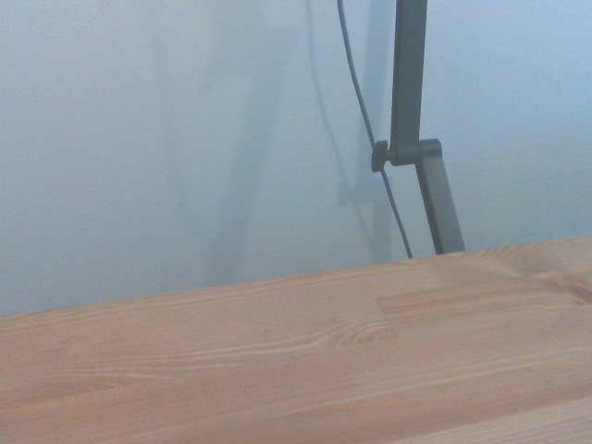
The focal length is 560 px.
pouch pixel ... not in this picture
pixel of the table ... (x=278, y=371)
blank wall (x, y) ... (x=167, y=129)
